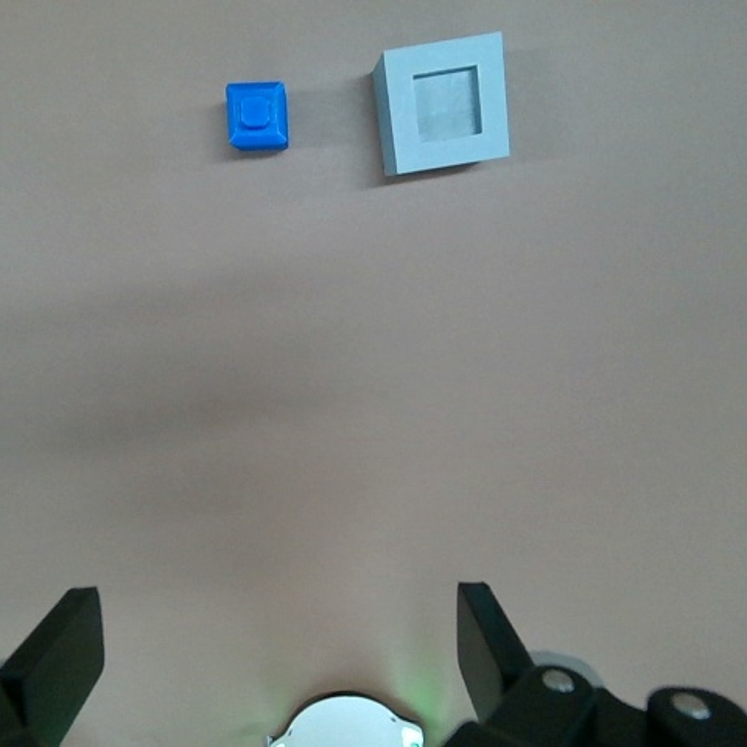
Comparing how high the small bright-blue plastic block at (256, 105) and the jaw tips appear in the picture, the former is higher.
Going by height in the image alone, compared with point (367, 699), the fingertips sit higher.
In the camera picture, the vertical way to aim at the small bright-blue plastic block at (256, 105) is up.
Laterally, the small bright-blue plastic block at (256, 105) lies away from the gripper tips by 44 millimeters left.
